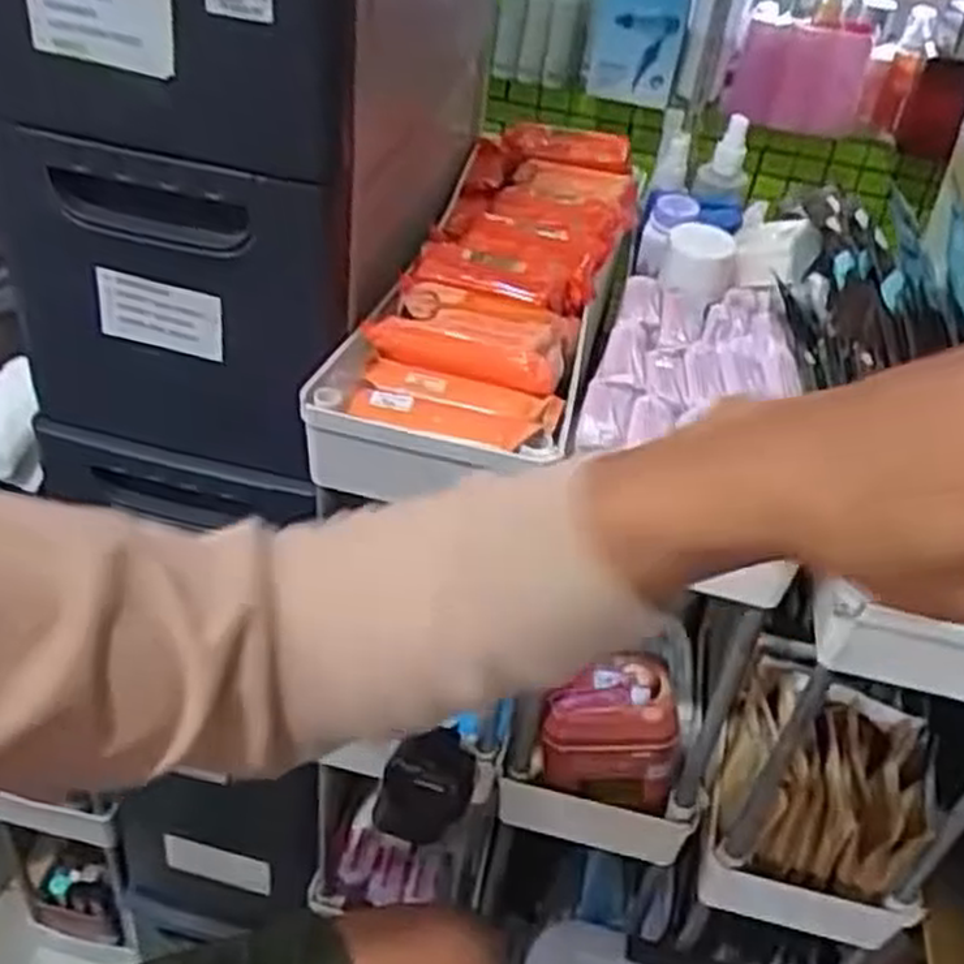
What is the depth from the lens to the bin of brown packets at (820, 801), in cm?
66.9
